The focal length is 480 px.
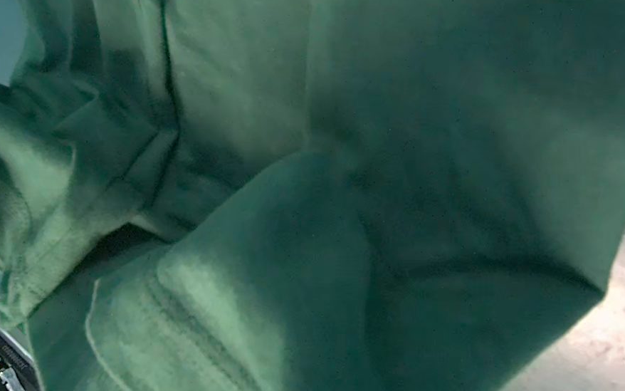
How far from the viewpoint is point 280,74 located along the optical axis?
0.154m

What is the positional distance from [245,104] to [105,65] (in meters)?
0.074

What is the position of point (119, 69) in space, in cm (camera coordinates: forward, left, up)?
(19.2, 8.1, 5.0)

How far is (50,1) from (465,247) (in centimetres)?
19.9

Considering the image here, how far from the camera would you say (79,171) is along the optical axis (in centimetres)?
16.3

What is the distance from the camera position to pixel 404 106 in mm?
136

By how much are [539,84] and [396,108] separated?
0.035 m

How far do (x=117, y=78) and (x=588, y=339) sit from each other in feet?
0.621

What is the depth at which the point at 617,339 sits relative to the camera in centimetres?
14.9

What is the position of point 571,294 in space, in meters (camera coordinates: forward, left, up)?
(0.131, -0.065, -0.023)

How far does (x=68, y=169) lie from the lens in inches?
6.34

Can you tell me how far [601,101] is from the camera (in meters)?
0.118

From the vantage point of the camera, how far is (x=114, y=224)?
0.567 ft

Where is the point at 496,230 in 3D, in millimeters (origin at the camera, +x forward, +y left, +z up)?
(138, -50, -8)

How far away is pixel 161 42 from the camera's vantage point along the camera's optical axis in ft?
0.577

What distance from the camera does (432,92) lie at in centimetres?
13.2

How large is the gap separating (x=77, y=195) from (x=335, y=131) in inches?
3.69

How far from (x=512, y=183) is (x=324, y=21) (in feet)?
0.216
